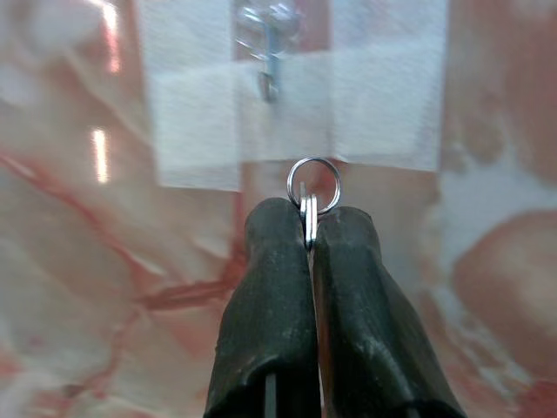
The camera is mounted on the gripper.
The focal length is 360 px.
Does the camera see the small metal hook at (269, 64) at a greater distance than pixel (50, 220)? Yes or no?

No

Please tell me the depth of pixel (511, 360) as seen from the camera.

5.3 inches

What distance separates the small metal hook at (269, 64) from pixel (50, 220)?

4.7 inches

From the camera, how far is pixel (231, 34)?

4.5 inches

Which one is closer up, pixel (478, 360) or pixel (283, 205)?

Pixel (283, 205)

Determine whether pixel (286, 33) is positioned at a distance of less than 8 inches from the camera. Yes or no?

Yes

Need depth of pixel (178, 144) from the camera.

5.1 inches

